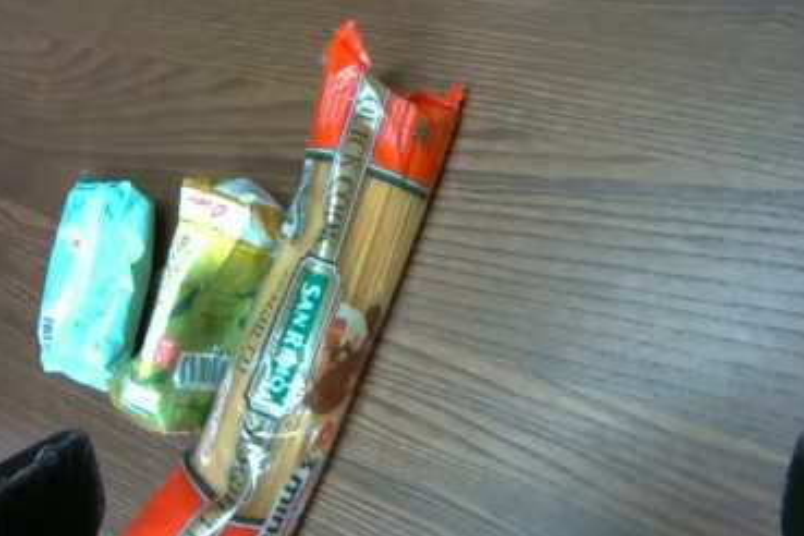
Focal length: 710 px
How far does the hand need to go straight ahead to be even with the barcode label @ (x=199, y=373)? Answer: 23 centimeters
Lateral offset direction of the barcode label @ (x=199, y=373) relative to the TCP: left or right? Answer: left
